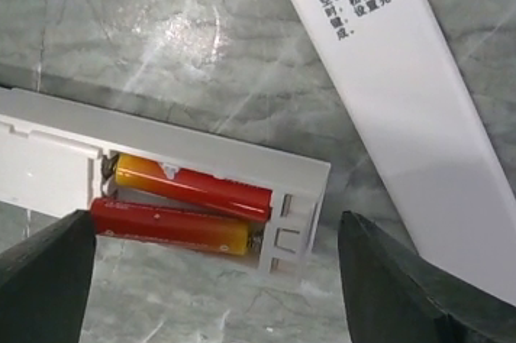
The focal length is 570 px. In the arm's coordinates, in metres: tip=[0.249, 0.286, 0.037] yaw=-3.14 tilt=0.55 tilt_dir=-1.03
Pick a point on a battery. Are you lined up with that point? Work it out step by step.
Battery: at (242, 200)
Where the gripper would land: (216, 222)
Gap right in the image ≈ 0.007 m
Gap up in the image ≈ 0.007 m
Image right, in the arm's axes = (cos(yaw), sin(yaw)) = (cos(-3.14), sin(-3.14)) = (-1.000, -0.002)
Image up, in the arm's axes = (-sin(yaw), cos(yaw)) = (0.002, -1.000)
Move = gap right × image right + gap up × image up = 0.007 × (-1.000, -0.002) + 0.007 × (0.002, -1.000) = (-0.007, -0.007) m
Goal = tip + move = (0.249, 0.286) + (-0.007, -0.007) = (0.242, 0.279) m
Length of the move = √((-0.007)² + (-0.007)²) = 0.010 m
Lined up (within 0.02 m)? 0.010 < 0.02, so yes
